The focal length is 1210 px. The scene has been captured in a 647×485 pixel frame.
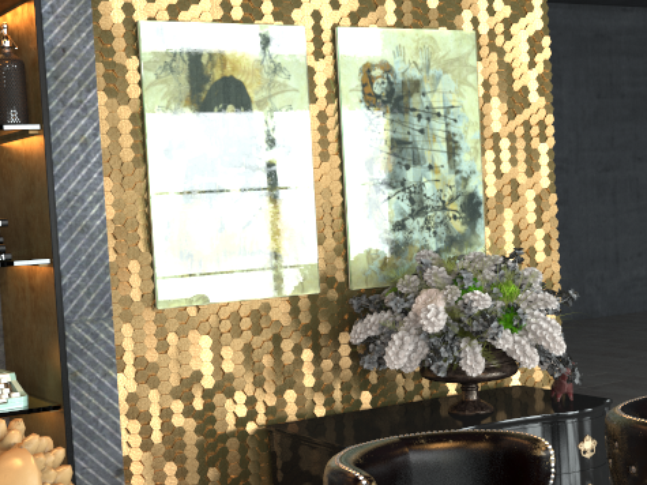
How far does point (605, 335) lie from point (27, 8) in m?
9.96

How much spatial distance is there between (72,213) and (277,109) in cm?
104

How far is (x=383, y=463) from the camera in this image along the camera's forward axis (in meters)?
2.43

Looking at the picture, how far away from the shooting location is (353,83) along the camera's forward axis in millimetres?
4979

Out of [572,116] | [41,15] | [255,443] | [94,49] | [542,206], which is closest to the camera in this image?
[41,15]

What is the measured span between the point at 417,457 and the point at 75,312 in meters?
1.96

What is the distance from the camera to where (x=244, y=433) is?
4750mm

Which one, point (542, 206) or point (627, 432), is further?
point (542, 206)

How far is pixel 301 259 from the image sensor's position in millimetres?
4851

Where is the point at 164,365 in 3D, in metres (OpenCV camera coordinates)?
(-0.61, 0.47, 4.58)

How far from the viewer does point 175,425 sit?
460 centimetres

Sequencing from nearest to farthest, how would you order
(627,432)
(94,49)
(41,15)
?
(627,432) < (41,15) < (94,49)

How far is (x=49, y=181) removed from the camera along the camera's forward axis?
4019 mm

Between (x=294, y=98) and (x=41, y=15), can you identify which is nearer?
(x=41, y=15)

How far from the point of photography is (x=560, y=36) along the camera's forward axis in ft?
47.7

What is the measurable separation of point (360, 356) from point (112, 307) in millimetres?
986

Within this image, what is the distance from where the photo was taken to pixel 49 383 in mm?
4148

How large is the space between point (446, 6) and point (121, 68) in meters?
1.53

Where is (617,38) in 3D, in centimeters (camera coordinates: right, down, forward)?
(364, -251, 1503)

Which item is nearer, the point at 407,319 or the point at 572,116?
the point at 407,319

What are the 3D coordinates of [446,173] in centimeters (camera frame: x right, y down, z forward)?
(53, -30, 522)

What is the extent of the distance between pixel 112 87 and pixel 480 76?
171 centimetres

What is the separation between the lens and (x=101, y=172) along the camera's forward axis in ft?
13.7
